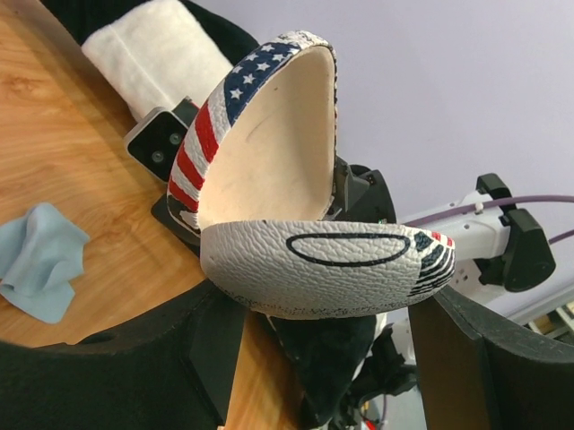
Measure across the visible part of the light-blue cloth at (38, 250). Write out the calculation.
Physical size: about 8.5 cm
Edge pixels: (3, 296), (65, 217)
Size in the image = sqrt((65 - 3)^2 + (296 - 217)^2) = 100 px
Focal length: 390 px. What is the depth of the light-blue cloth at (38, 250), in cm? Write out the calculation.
Depth = focal length * physical size / size in the image = 390 * 8.5 / 100 = 33.1 cm
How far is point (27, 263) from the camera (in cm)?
30.0
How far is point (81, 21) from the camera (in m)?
0.47
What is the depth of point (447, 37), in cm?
74.4
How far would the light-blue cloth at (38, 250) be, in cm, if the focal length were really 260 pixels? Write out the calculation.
Depth = focal length * physical size / size in the image = 260 * 8.5 / 100 = 22.1 cm
